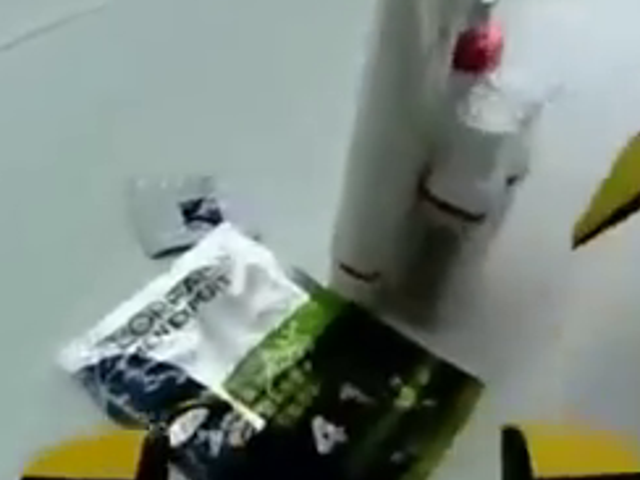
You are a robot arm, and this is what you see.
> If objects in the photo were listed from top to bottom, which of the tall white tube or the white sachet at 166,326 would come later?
The white sachet
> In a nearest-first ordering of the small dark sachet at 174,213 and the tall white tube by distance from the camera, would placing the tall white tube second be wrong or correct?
Wrong
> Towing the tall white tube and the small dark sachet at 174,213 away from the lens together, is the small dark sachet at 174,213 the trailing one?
No
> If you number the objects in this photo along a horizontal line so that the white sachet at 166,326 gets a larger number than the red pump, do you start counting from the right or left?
Right
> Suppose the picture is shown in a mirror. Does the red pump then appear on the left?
Yes
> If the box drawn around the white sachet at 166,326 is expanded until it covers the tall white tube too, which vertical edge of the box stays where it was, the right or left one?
Left
